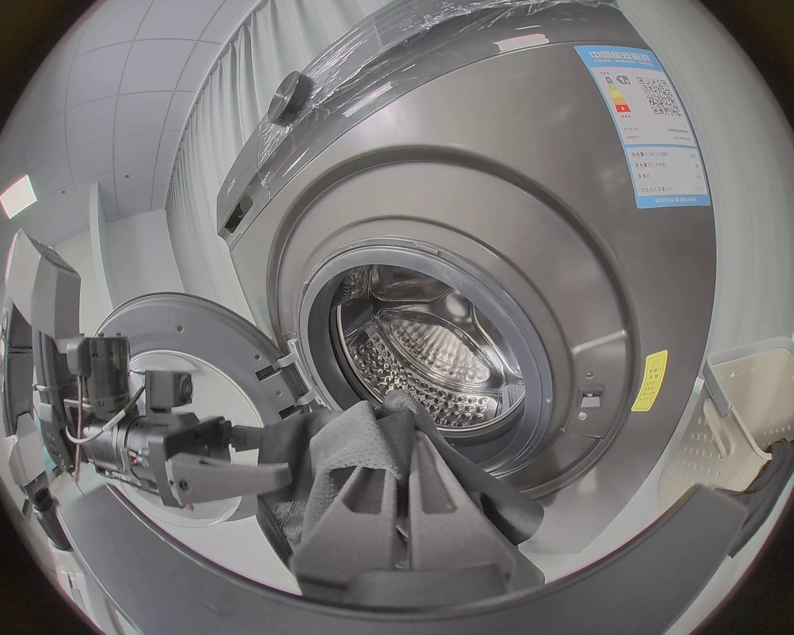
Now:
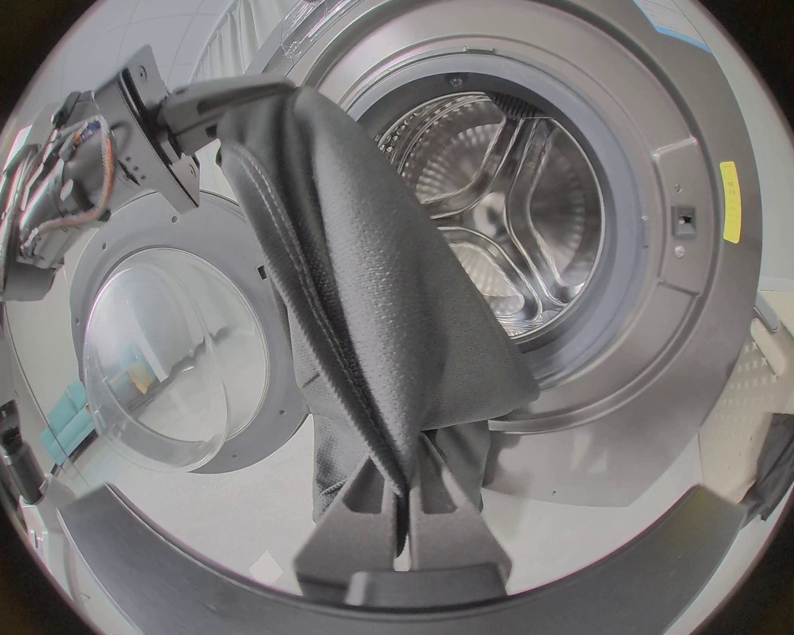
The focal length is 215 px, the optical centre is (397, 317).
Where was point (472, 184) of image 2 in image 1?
hidden
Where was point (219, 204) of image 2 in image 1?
[220, 318]
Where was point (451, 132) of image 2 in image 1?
hidden
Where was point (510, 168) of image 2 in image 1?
hidden
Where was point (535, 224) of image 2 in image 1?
hidden
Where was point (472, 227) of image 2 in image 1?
[441, 313]
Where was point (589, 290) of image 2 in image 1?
[520, 409]
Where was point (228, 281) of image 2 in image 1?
[230, 381]
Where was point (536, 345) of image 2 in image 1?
[478, 441]
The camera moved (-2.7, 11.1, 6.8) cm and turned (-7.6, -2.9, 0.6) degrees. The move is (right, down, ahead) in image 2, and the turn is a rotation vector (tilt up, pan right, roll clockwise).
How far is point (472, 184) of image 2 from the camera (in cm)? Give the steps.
Same point in image 1: hidden, so can't triangulate
Depth by eye ≈ 37.4 cm
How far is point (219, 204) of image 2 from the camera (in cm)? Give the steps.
Same point in image 1: (220, 318)
Lens distortion: too large to triangulate
Depth by eye ≈ 20.4 cm
